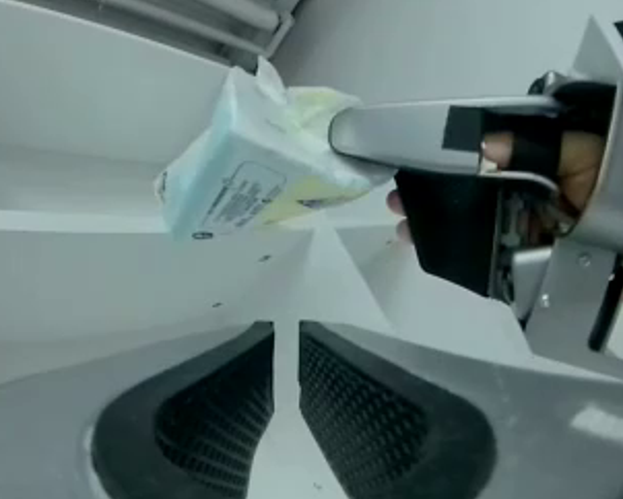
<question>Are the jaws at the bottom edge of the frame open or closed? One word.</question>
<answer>Open</answer>
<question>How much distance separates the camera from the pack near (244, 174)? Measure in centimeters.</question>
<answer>12.7</answer>
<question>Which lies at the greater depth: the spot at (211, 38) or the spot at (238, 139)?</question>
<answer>spot at (211, 38)</answer>
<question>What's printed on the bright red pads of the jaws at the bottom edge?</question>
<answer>Those pads are black, with a textured grid.</answer>
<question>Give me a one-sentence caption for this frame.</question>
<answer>A hand-operated gripper holds a soft plastic-wrapped pack over a white surface.</answer>
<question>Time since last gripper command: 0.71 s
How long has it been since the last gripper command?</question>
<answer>It has been 0.71 s since the last gripper command.</answer>
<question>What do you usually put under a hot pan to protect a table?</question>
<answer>A trivet or heat mat</answer>
